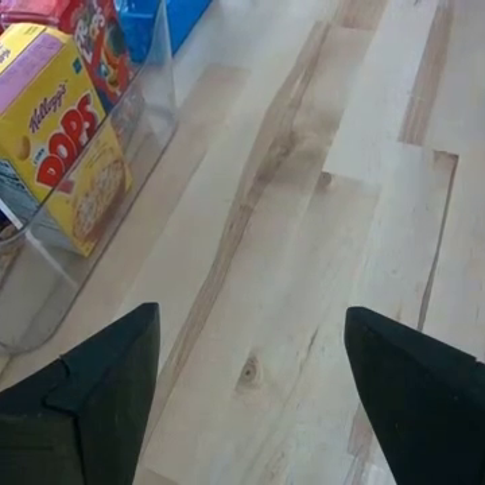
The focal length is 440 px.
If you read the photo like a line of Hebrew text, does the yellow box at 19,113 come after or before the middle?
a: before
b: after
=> b
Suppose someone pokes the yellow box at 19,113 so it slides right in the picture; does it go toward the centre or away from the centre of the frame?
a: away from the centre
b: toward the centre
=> b
